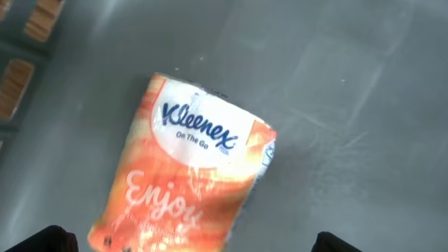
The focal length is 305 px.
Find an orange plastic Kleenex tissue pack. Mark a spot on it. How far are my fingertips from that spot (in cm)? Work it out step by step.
Where the fingertips would meet: pixel (187, 244), depth: about 9.5 cm
Orange plastic Kleenex tissue pack: pixel (188, 184), depth: about 11.2 cm
Forward = object depth - fingertip depth = 11.2 - 9.5 = 1.7 cm
Right of the fingertips: about 0.0 cm
Down from the fingertips: about -1.6 cm
Total distance = sqrt(forward^2 + right^2 + down^2) = sqrt(1.7^2 + 0.0^2 + (-1.6)^2) = 2.3 cm
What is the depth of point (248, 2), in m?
0.136
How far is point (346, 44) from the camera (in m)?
0.131
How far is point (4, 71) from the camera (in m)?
0.117
